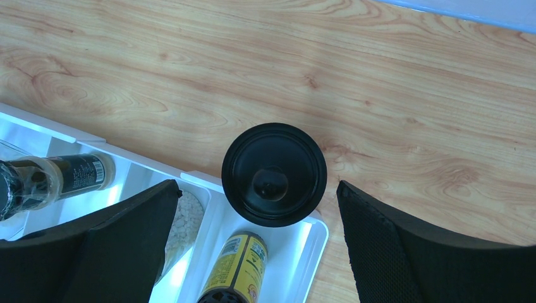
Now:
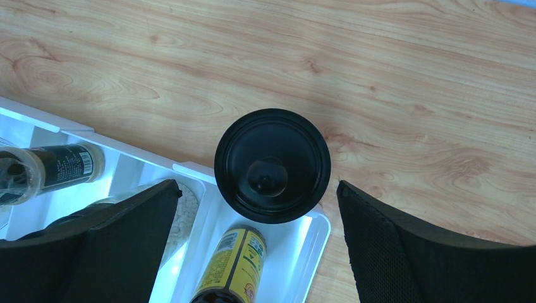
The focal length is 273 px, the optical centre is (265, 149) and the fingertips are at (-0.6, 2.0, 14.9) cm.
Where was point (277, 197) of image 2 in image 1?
[279, 201]
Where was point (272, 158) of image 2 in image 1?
[274, 167]
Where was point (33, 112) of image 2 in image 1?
[50, 123]
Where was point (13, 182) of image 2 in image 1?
[36, 188]
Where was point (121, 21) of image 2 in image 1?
[134, 39]
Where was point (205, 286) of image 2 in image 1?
[212, 286]
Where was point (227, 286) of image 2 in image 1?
[232, 286]
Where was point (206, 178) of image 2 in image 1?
[211, 186]
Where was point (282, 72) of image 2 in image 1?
[283, 88]
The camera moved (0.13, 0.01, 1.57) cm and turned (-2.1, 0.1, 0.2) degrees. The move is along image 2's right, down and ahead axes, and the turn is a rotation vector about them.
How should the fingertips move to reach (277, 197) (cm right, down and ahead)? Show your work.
In image 1: (279, 201)
Lens distortion: small
Without the rotation = (279, 201) rotated by (2.1, -0.1, -0.2) degrees = (279, 191)
Parallax in y = 191 − 197 = -6 px, too small to triangulate
Depth by eye ≈ 14.3 cm
Right of the camera = (x − centre x) × depth / focal length = (277 − 265) × 14.3 / 273 = 0.6 cm
Down from the camera = (y − centre y) × depth / focal length = (197 − 149) × 14.3 / 273 = 2.5 cm
From the fingertips = (right, down, depth) − fingertips = (0.6, 2.5, 14.3) − (-0.6, 2.0, 14.9) = (1.2, 0.5, -0.6) cm
Between the fingers? yes
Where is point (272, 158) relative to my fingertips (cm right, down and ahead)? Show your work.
In image 1: (274, 167)
Lens distortion: small
Without the rotation = (274, 167) rotated by (2.1, -0.1, -0.2) degrees = (274, 157)
Parallax in x = 274 − 272 = 2 px, too small to triangulate
Depth by eye ≈ 13.6 cm
Right of the camera = (x − centre x) × depth / focal length = (272 − 265) × 13.6 / 273 = 0.3 cm
Down from the camera = (y − centre y) × depth / focal length = (158 − 149) × 13.6 / 273 = 0.4 cm
From the fingertips = (right, down, depth) − fingertips = (0.3, 0.4, 13.6) − (-0.6, 2.0, 14.9) = (0.9, -1.6, -1.3) cm
Between the fingers? no
